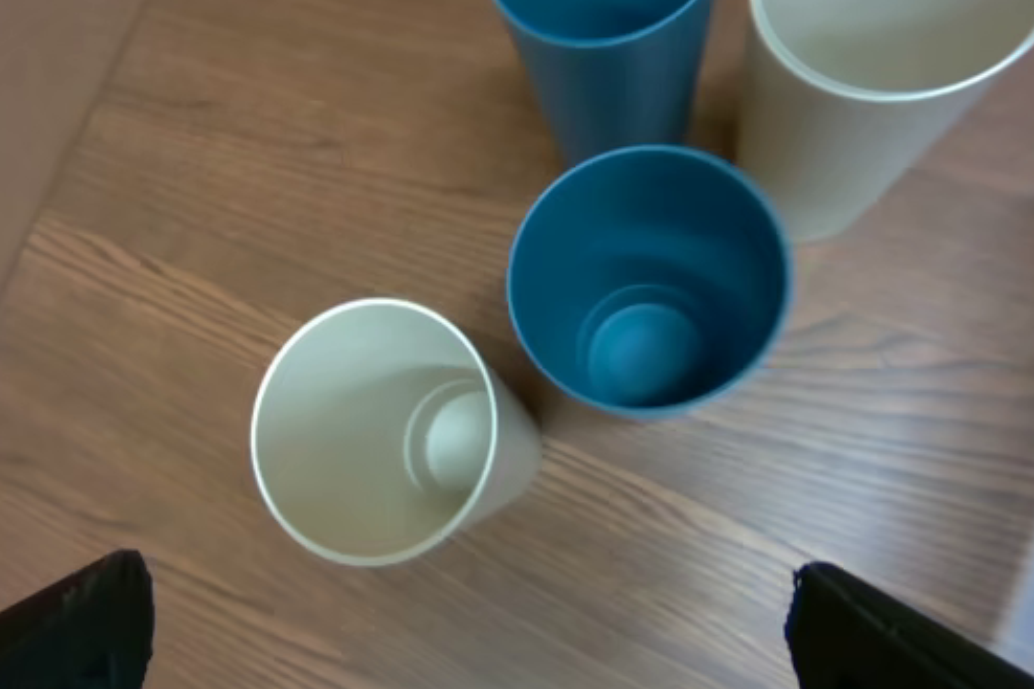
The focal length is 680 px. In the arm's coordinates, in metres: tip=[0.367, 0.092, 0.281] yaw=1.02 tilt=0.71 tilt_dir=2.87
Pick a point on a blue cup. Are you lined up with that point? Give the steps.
Blue cup: at (649, 267)
Going straight down, the gripper lands at: (595, 521)
Offset right in the picture ~ 0.032 m
Offset up in the picture ~ 0.123 m
Picture right, in the arm's axes = (cos(yaw), sin(yaw)) = (cos(1.02), sin(1.02)) = (0.523, 0.852)
Picture up, in the arm's axes = (-sin(yaw), cos(yaw)) = (-0.852, 0.523)
Move = offset right * picture right + offset up * picture up = 0.032 * (0.523, 0.852) + 0.123 * (-0.852, 0.523) = (-0.088, 0.092) m
New position = tip + move = (0.367, 0.092) + (-0.088, 0.092) = (0.279, 0.184) m
Length of the move = sqrt((-0.088)**2 + 0.092**2) = 0.127 m
Lined up (within 0.02 m)? 0.127 >= 0.02, so no
